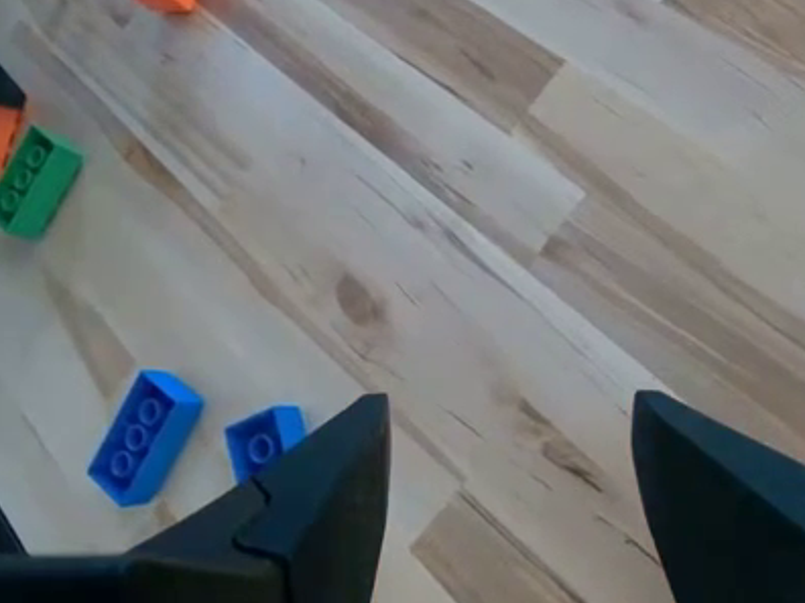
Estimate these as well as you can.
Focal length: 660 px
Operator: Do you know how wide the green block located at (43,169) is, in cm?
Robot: 3.7 cm
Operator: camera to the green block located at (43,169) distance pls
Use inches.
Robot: 15.8 in
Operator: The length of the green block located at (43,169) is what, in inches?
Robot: 2.6 in
